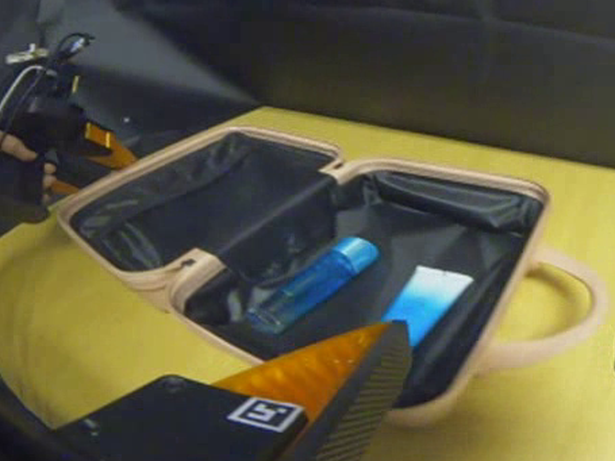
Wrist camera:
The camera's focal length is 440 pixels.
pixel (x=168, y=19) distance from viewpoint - 65.6 cm
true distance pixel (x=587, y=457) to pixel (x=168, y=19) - 84.7 cm
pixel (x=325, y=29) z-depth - 53.7 cm
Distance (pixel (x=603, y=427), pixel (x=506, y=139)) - 43.7 cm
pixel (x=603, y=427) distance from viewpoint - 22.6 cm
